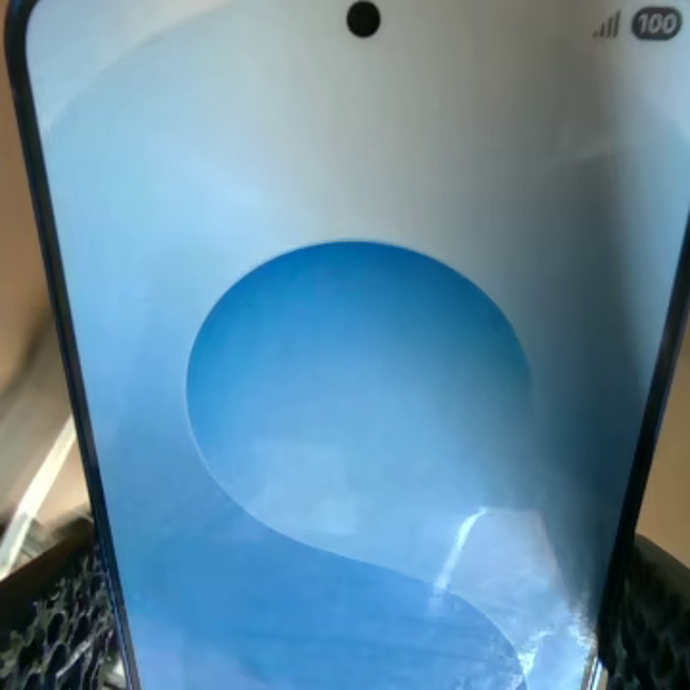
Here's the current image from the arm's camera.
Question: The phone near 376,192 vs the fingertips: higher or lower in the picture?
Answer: higher

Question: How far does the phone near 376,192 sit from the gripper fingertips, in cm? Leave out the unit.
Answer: 5.6

